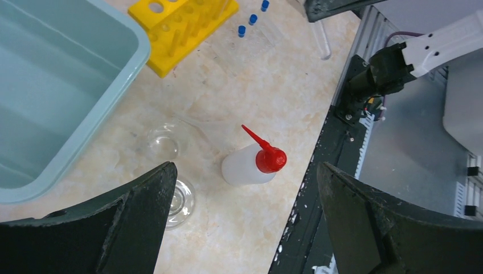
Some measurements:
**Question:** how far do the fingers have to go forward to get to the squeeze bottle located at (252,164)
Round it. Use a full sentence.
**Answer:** The squeeze bottle located at (252,164) lies ahead of the gripper tips, along the gripper axis, by 11 cm.

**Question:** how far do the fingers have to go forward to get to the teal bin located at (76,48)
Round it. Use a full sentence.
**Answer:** The teal bin located at (76,48) lies ahead of the gripper tips, along the gripper axis, by 24 cm.

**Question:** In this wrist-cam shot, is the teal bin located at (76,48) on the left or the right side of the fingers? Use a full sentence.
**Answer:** For alignment with the teal bin located at (76,48), the direction of travel is left.

